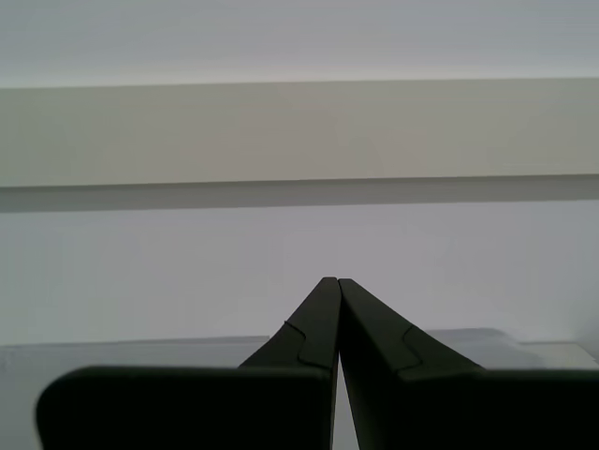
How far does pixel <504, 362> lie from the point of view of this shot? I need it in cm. 49.4 centimeters
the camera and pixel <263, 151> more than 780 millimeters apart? no
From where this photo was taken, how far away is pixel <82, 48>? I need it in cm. 38.6 centimeters
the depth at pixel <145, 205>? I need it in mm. 460 millimeters
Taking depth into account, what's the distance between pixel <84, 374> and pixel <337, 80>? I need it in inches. 15.1 inches
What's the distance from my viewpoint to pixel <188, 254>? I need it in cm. 48.5 centimeters
